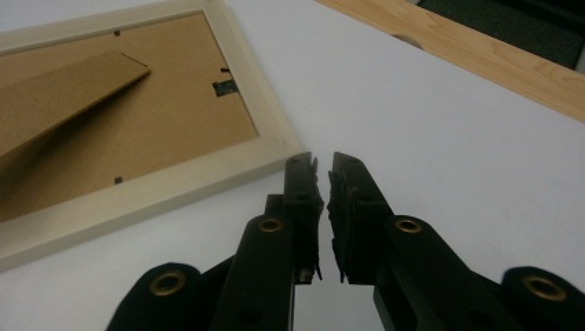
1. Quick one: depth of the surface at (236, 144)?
The surface at (236, 144) sits about 21.4 centimetres away.
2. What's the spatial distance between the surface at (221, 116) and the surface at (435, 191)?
Approximately 17.0 centimetres.
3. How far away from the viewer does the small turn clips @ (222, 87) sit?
About 23.9 centimetres.
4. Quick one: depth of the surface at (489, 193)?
22.6 centimetres from the camera.
